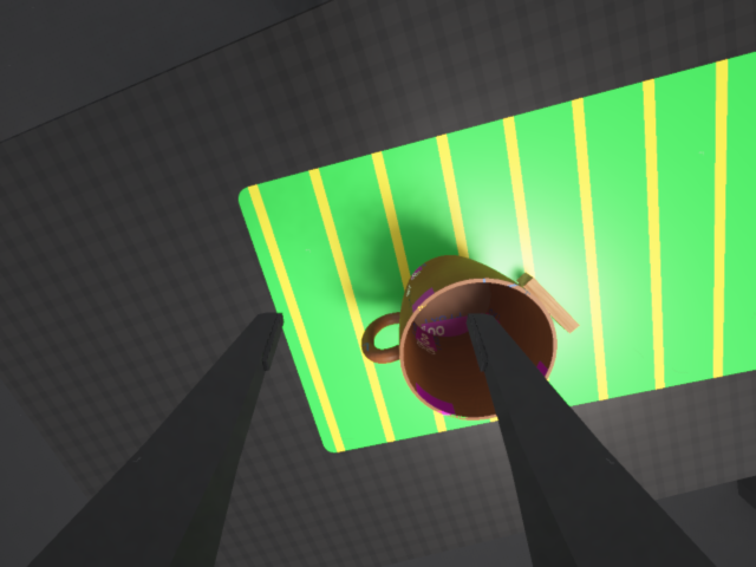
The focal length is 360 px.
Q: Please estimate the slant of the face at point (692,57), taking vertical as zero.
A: 90°
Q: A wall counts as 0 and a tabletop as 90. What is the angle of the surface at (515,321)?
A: 5°
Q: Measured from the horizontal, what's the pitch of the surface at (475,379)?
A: 86°
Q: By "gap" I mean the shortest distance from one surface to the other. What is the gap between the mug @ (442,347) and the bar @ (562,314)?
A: 2 cm
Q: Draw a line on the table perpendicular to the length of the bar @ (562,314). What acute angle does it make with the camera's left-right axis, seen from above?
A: 49°
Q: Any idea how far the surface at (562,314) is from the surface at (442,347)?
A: 10 cm
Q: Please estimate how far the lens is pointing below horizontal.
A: 73°
